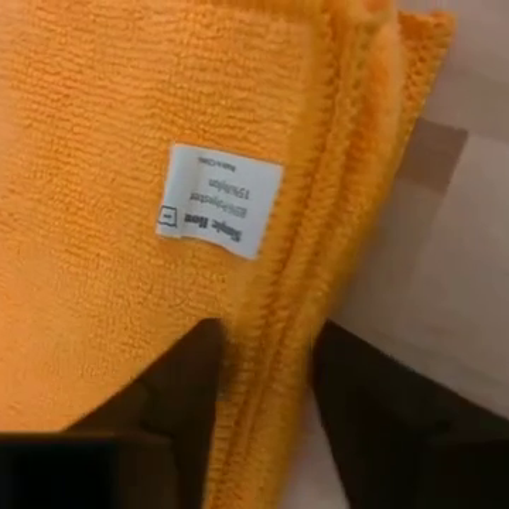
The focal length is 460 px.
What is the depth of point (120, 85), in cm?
11.1
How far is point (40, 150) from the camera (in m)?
0.122
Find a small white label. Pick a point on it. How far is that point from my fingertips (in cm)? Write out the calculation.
Where the fingertips would meet: at (274, 334), depth ≈ 10.9 cm
Small white label: at (221, 200), depth ≈ 10.2 cm
Ahead = object depth − fingertip depth = 10.2 − 10.9 = -0.7 cm
Right of the fingertips ≈ -1.3 cm
Down from the fingertips ≈ -3.1 cm
Total distance = √(ahead² + right² + down²) = √((-0.7)² + (-1.3)² + (-3.1)²) = 3.4 cm
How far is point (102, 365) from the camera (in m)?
0.121
